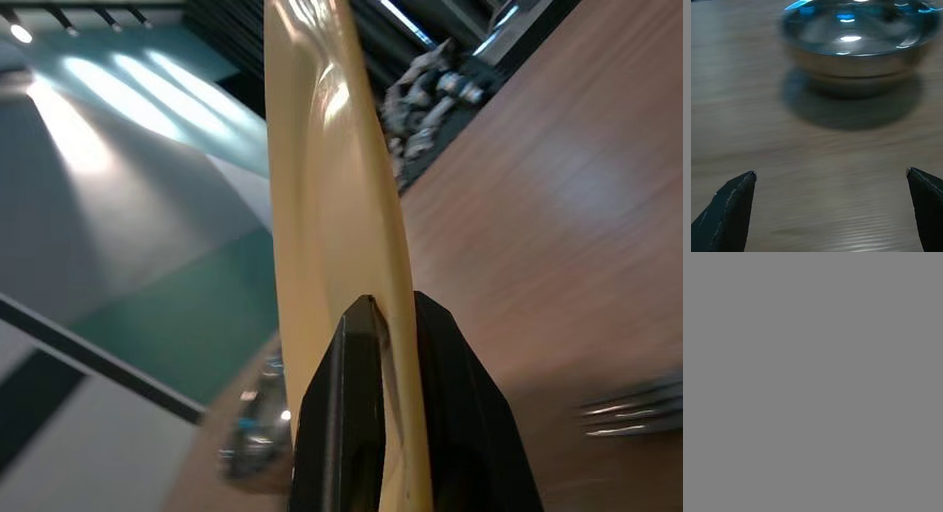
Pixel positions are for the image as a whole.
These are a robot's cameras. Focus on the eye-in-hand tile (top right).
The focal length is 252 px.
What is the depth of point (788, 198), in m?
0.186
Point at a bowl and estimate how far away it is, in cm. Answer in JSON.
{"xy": [859, 33], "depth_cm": 27.9}
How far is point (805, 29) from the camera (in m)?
0.270
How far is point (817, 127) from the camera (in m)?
0.235
